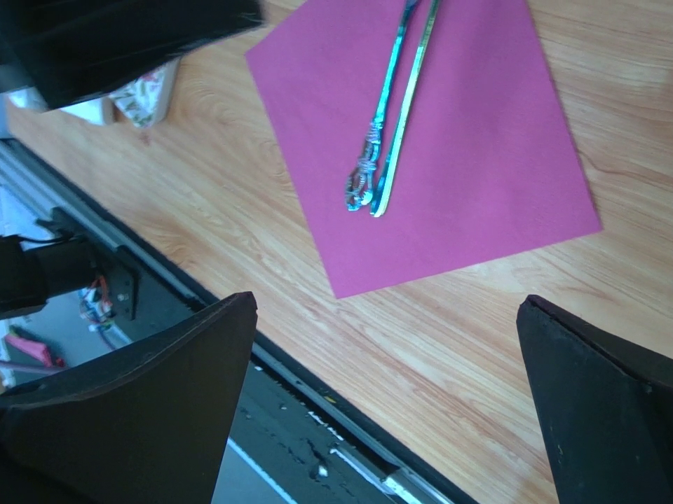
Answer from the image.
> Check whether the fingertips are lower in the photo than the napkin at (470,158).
Yes.
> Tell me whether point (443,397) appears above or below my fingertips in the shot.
Below.
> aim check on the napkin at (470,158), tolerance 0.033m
No.
